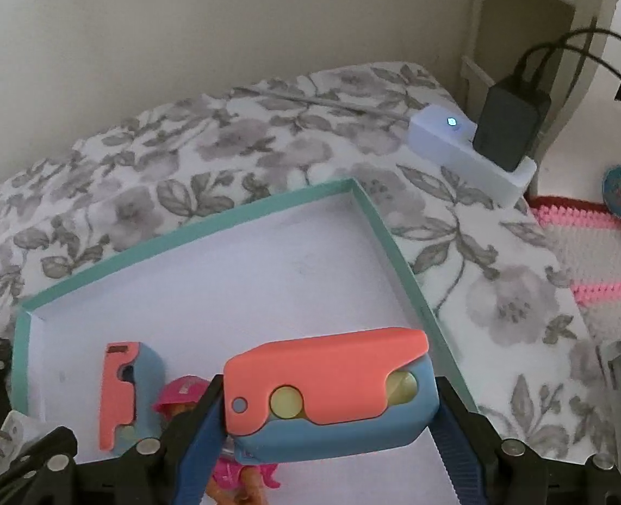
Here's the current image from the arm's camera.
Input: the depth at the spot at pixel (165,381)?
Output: 18.7 cm
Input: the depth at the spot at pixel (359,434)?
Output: 8.9 cm
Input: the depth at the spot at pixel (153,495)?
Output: 5.2 cm
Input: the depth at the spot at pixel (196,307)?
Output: 21.4 cm
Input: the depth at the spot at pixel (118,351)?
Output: 17.9 cm
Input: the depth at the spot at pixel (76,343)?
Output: 20.7 cm
